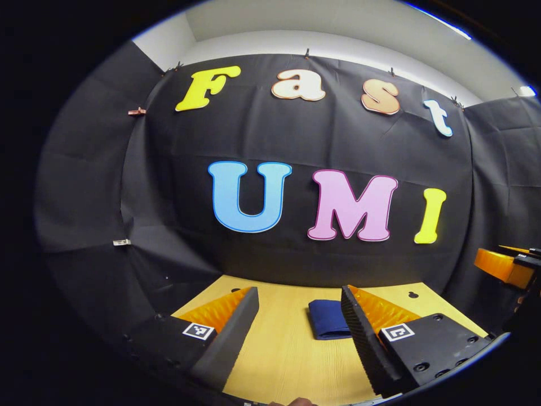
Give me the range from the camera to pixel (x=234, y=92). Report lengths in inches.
26.3
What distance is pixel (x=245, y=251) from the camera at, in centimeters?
77.5
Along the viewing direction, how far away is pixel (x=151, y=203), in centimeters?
76.4
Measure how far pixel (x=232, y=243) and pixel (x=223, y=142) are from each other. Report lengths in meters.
0.489
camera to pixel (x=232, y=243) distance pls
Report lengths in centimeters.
77.4
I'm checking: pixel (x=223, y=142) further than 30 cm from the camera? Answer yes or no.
Yes
